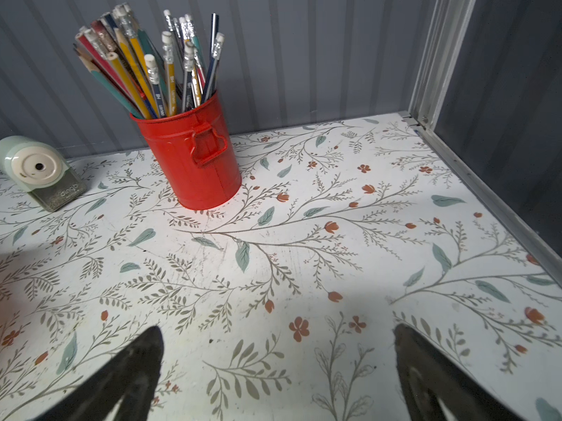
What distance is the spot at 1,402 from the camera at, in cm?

18.4 centimeters.

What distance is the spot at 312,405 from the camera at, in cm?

15.9 centimeters.

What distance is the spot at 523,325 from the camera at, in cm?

17.4 centimeters.

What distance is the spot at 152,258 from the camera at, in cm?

26.0 centimeters.

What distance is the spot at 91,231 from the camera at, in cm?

30.2 centimeters.

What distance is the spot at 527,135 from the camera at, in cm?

26.7 centimeters.

